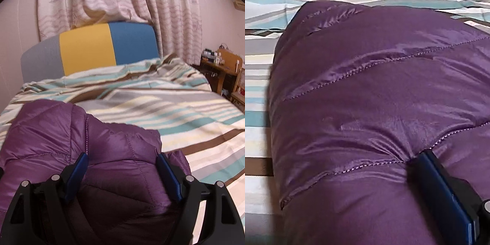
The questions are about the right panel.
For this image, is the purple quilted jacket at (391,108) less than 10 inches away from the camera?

yes

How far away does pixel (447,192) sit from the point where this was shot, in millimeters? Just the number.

95

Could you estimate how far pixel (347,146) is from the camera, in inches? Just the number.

5.1

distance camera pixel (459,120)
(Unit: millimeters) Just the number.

153

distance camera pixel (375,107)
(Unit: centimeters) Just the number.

14.1

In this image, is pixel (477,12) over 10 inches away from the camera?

yes

